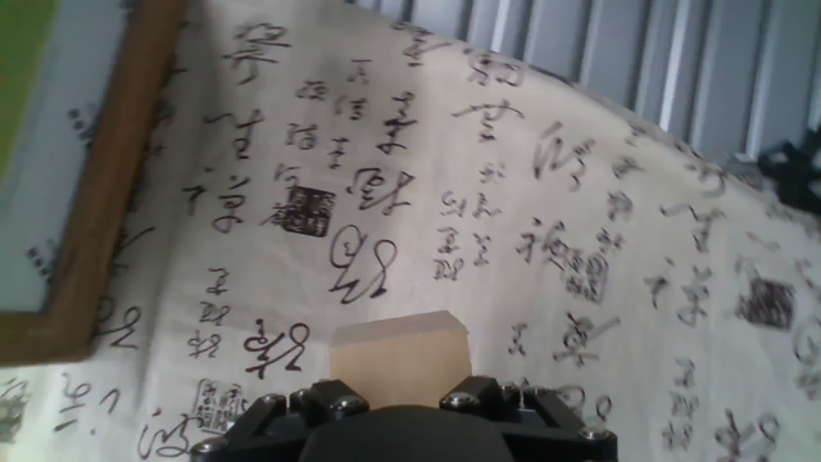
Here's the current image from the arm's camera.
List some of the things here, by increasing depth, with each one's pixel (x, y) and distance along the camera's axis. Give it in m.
wooden picture frame: [63, 330], 0.352 m
black object: [793, 177], 0.402 m

